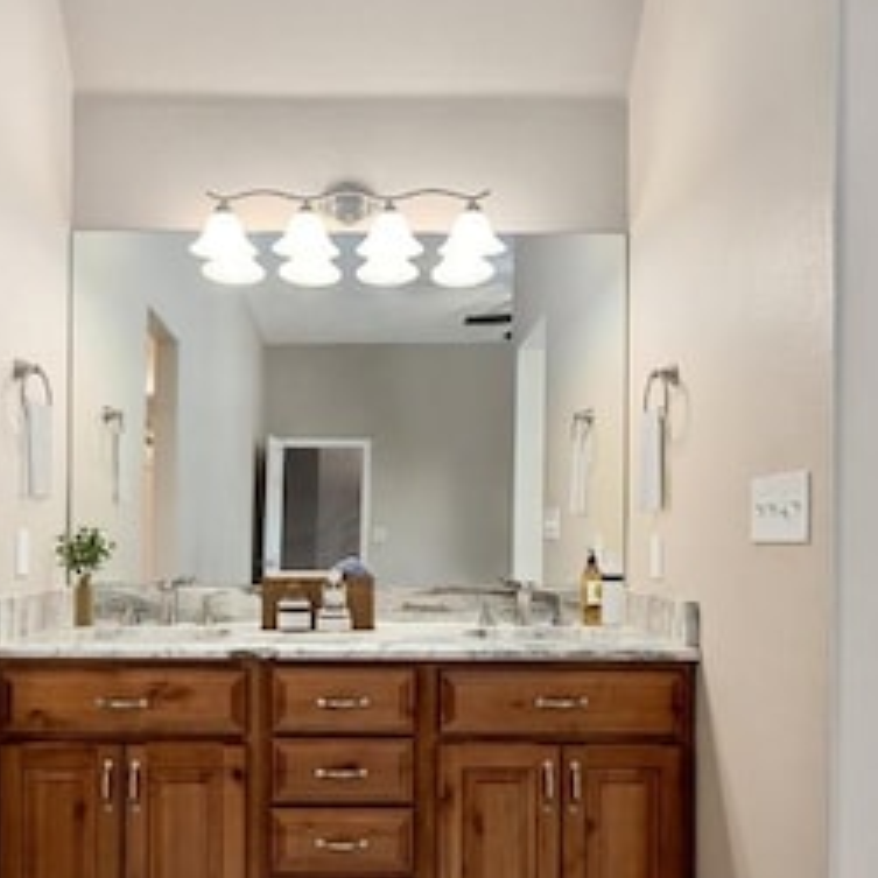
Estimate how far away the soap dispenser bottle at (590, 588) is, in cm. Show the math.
Edges: (591, 550), (591, 626)
True span ≈ 21.0 cm
Span in pixels = 626 - 550 = 76 px
Focal length ≈ 1160 px
Depth = focal length × true span / span in pixels = 1160 × 21.0 / 76 = 320.5 cm
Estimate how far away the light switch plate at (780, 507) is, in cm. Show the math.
Edges: (780, 471), (780, 545)
True span ≈ 13.0 cm
Span in pixels = 545 - 471 = 74 px
Depth = focal length × true span / span in pixels = 1160 × 13.0 / 74 = 203.8 cm
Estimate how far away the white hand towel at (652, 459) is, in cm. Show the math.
Edges: (652, 407), (652, 512)
True span ≈ 25.9 cm
Span in pixels = 512 - 407 = 105 px
Depth = focal length × true span / span in pixels = 1160 × 25.9 / 105 = 286.1 cm
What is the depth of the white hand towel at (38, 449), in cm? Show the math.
Edges: (37, 402), (37, 500)
True span ≈ 24.3 cm
Span in pixels = 500 - 402 = 98 px
Depth = focal length × true span / span in pixels = 1160 × 24.3 / 98 = 287.6 cm
